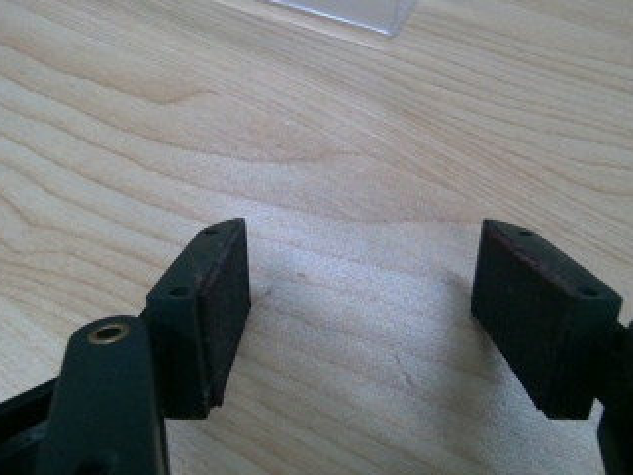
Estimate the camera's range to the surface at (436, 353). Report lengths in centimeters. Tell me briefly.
That's 10.2 centimeters.
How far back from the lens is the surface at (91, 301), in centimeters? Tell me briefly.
10.9 centimeters.
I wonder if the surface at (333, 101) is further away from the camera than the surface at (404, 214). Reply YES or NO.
YES
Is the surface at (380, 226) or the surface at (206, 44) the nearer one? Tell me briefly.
Closer: the surface at (380, 226)
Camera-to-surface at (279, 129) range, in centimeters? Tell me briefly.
About 13.6 centimeters from the camera.
